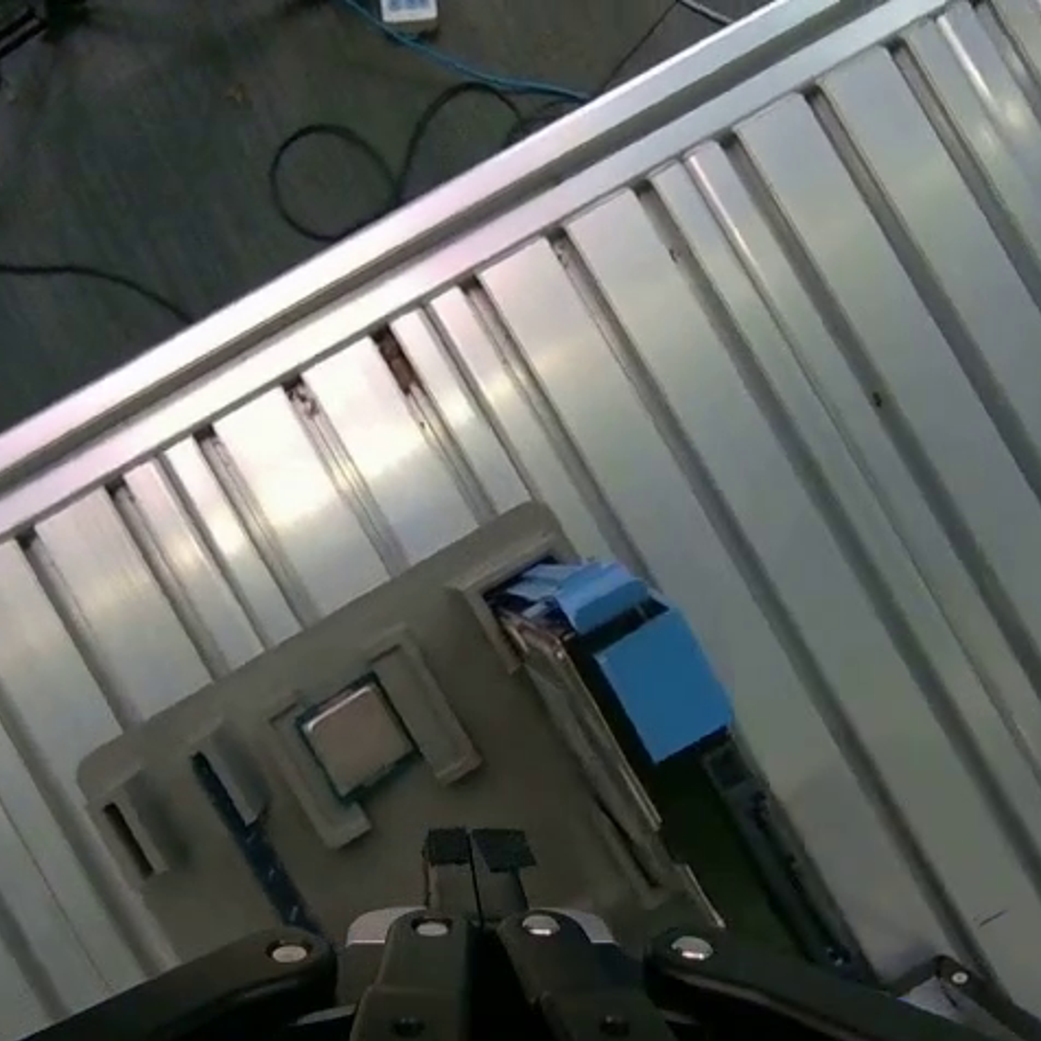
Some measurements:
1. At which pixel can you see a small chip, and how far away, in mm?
(355, 738), 318 mm
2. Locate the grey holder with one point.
(466, 576)
